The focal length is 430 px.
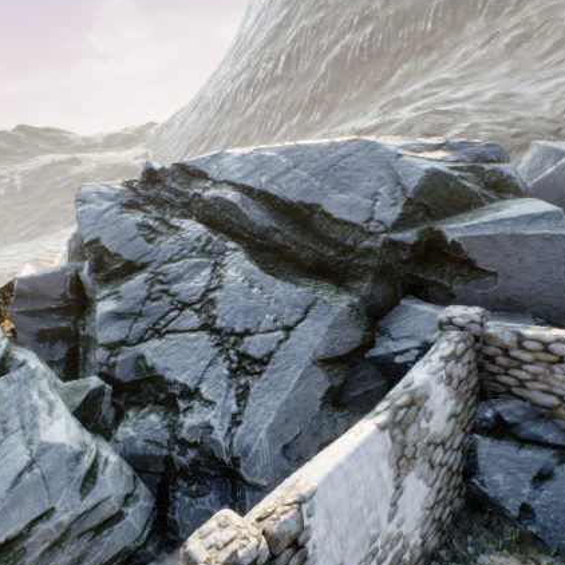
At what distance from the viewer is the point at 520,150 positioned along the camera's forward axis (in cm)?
2705

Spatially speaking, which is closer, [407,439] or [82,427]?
[407,439]

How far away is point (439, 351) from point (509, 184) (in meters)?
8.52

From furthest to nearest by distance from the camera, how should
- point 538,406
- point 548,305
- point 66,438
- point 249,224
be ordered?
1. point 249,224
2. point 548,305
3. point 538,406
4. point 66,438

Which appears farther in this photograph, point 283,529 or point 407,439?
point 407,439

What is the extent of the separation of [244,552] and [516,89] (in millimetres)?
47658

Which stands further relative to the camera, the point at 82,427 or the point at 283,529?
the point at 82,427

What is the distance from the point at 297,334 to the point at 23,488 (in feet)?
18.3

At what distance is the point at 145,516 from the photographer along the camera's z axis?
26.8 feet

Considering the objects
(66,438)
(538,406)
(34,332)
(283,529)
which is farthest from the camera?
(34,332)

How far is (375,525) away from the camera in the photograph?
629 centimetres

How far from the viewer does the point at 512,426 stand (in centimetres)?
823

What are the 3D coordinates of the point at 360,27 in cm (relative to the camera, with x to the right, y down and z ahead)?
(1316, -4423, 7419)

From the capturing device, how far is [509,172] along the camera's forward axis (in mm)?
13899

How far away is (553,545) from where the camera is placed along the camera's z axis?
7.48 meters

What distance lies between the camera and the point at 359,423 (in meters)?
6.43

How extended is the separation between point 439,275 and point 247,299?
455 cm

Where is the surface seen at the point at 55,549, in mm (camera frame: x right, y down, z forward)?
(-3752, 4380, 6850)

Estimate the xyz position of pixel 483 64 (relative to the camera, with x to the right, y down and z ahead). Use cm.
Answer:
(2316, -2557, 5214)

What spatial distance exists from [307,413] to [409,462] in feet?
7.09

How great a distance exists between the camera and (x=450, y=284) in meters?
10.4

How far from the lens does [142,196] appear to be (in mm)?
14124

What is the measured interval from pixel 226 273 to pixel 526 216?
6.82m
